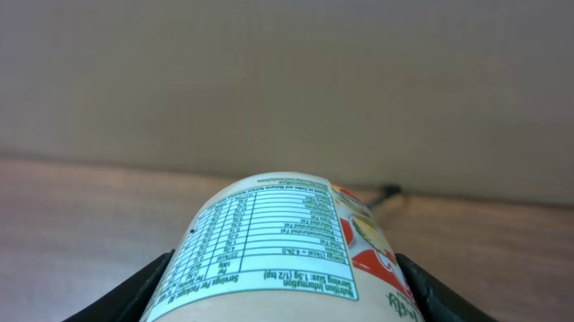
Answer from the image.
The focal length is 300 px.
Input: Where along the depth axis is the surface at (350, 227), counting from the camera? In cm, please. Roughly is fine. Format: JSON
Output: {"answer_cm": 8}
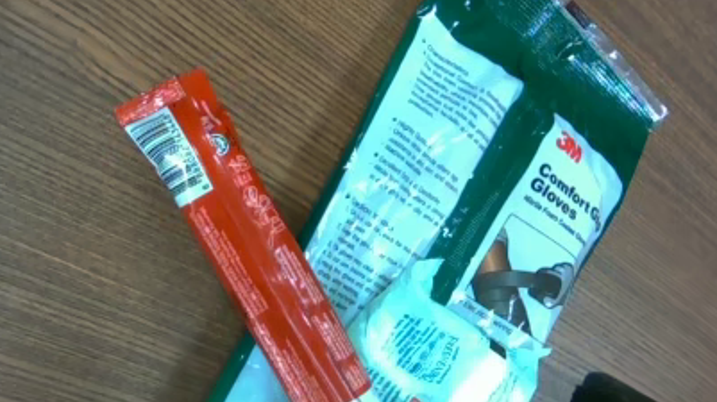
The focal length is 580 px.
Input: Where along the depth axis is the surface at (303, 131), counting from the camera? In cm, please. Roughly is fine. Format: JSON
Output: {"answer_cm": 21}
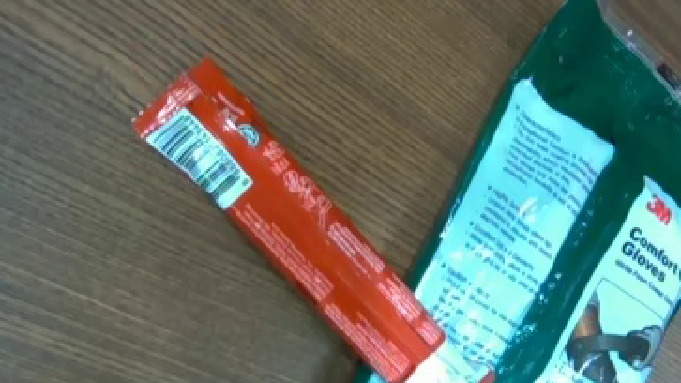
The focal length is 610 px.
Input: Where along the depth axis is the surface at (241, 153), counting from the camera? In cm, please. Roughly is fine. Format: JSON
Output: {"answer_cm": 20}
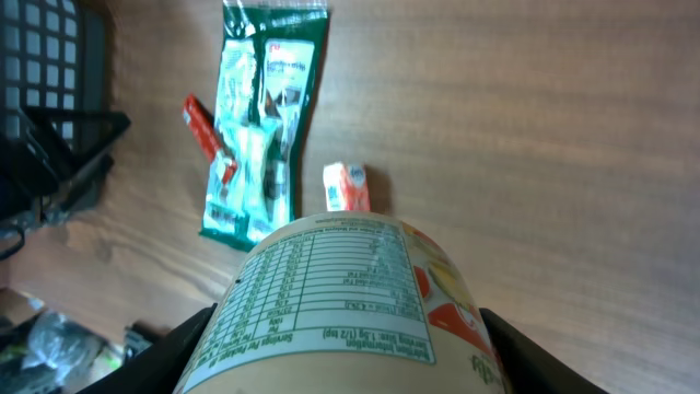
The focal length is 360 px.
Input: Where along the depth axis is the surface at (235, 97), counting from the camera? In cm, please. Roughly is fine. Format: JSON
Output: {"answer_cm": 43}
